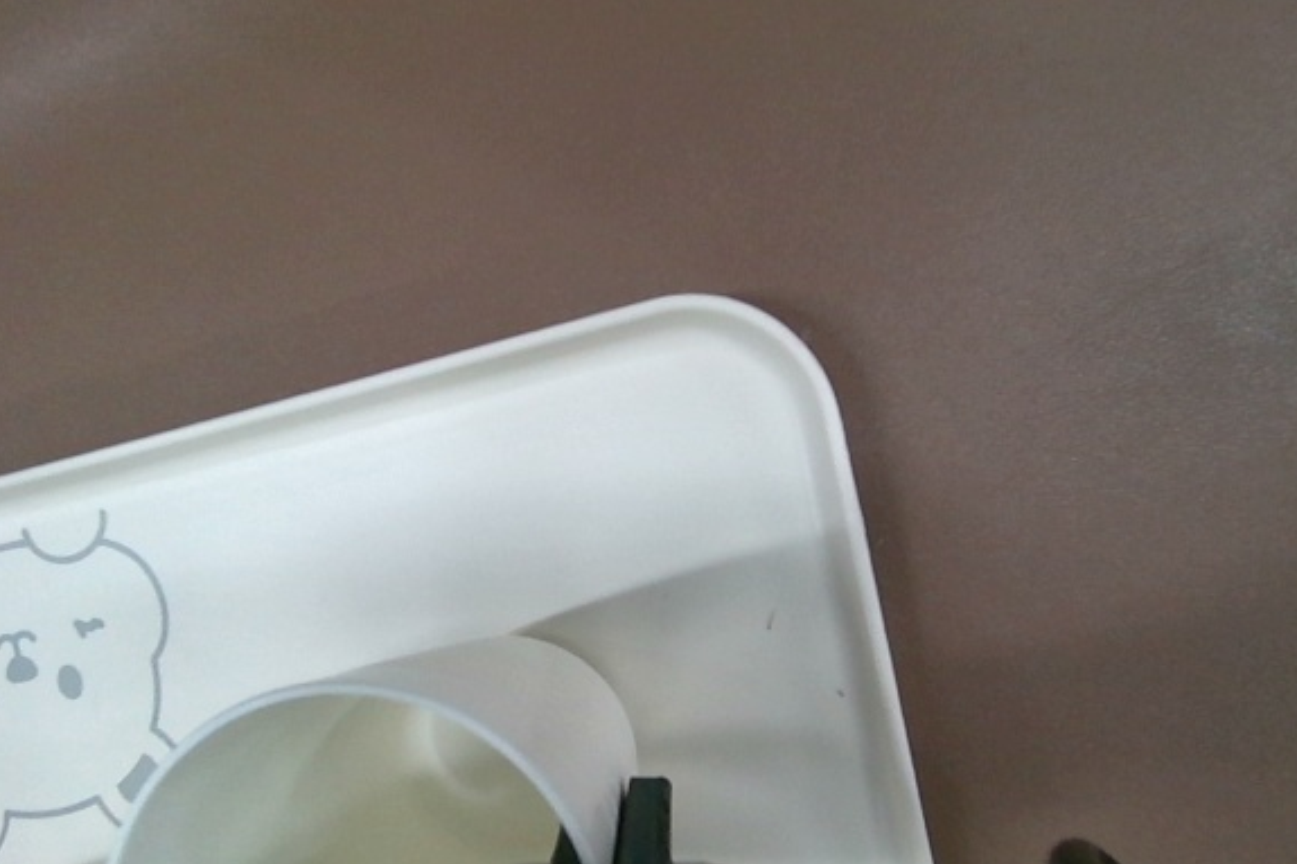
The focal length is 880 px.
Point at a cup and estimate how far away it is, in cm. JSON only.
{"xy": [404, 779], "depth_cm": 20.5}
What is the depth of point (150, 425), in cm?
23.4
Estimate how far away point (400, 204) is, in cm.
21.6
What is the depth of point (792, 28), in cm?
19.4
